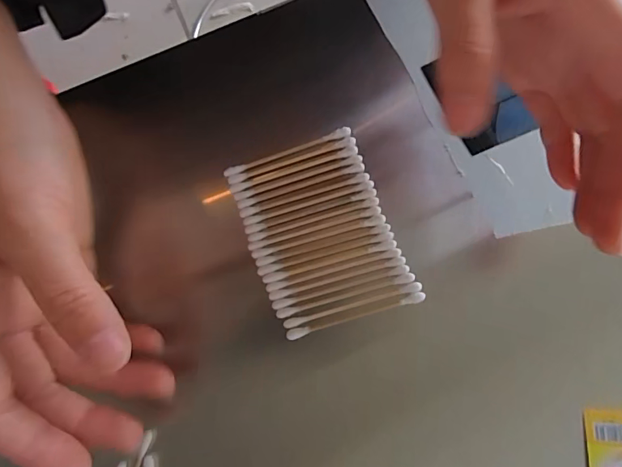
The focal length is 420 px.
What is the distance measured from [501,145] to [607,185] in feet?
0.24

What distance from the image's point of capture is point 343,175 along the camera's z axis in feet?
0.75

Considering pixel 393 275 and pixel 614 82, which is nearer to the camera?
pixel 614 82

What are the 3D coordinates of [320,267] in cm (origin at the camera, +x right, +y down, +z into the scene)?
(0.5, 1.7, 21.8)

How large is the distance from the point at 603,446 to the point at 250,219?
0.663ft

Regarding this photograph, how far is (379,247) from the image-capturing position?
0.22m

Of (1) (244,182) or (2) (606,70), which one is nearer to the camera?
(2) (606,70)

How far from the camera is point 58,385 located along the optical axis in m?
0.17

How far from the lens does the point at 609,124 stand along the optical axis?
0.16m

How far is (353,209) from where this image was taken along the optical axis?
0.731ft

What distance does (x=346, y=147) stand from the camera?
0.753 ft

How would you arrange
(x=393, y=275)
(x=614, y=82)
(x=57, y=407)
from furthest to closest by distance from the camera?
(x=393, y=275), (x=57, y=407), (x=614, y=82)

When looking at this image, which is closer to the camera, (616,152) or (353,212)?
(616,152)

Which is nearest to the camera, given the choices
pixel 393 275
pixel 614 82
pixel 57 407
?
pixel 614 82

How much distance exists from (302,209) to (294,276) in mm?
36

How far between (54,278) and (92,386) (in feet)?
0.21

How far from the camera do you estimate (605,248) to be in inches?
6.51

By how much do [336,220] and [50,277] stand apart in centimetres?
13.2

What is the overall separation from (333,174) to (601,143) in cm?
12.0

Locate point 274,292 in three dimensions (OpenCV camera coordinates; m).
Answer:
(-0.019, 0.030, 0.213)

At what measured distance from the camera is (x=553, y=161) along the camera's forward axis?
0.635 feet

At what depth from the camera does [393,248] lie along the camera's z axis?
217 millimetres

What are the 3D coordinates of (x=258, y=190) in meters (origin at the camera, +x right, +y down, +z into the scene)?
(-0.028, -0.023, 0.226)
